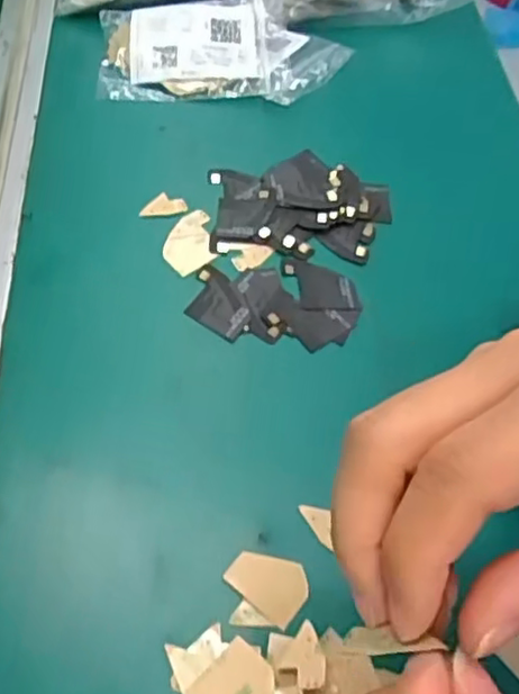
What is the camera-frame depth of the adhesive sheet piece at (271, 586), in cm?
27.6
